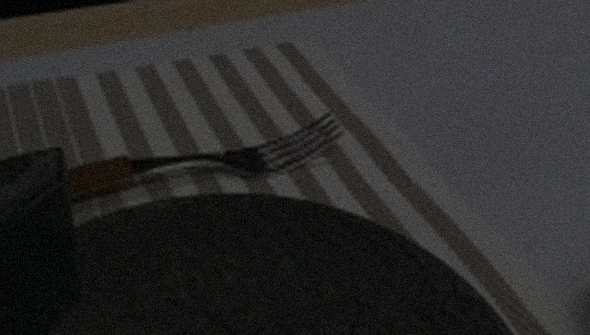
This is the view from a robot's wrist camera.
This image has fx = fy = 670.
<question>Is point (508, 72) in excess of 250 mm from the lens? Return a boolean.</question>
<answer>true</answer>
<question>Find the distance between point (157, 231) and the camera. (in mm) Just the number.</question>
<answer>276</answer>
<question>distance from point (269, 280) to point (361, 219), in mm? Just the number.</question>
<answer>47</answer>
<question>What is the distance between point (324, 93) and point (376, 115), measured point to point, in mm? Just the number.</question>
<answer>36</answer>
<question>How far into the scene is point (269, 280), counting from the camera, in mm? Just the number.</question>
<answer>267</answer>
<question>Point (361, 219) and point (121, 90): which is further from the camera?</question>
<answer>point (121, 90)</answer>
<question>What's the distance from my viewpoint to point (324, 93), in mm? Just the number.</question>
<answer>402</answer>
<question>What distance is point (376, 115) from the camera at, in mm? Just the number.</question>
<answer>386</answer>
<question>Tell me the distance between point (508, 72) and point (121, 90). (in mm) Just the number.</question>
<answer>245</answer>
